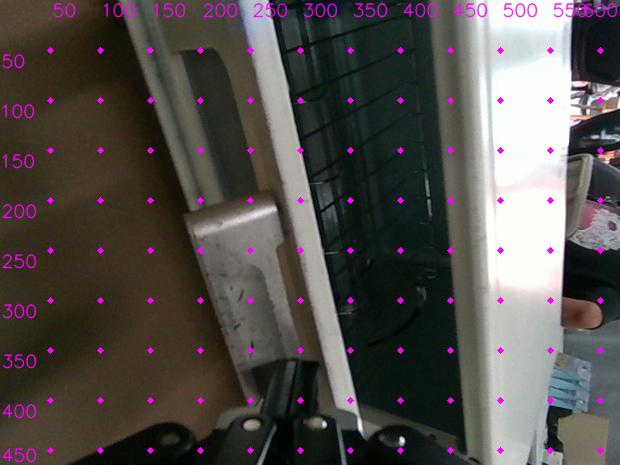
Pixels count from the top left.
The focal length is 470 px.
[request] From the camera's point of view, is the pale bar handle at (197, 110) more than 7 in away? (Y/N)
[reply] Y
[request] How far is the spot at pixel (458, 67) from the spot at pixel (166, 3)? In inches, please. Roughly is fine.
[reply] 6 in
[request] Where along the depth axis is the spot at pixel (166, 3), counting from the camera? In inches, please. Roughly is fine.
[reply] 9 in
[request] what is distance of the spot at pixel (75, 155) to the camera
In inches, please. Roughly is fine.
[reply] 10 in
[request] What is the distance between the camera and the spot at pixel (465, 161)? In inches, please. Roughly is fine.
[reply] 7 in
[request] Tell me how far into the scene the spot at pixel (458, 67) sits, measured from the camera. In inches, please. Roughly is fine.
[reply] 6 in
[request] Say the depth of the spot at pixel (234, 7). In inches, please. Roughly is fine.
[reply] 6 in
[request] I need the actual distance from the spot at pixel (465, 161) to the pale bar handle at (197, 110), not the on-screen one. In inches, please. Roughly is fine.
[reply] 6 in
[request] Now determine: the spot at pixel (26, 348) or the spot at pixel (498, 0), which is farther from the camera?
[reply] the spot at pixel (26, 348)
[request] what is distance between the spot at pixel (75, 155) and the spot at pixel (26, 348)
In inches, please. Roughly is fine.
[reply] 4 in
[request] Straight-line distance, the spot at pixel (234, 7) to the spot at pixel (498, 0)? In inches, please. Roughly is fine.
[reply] 4 in
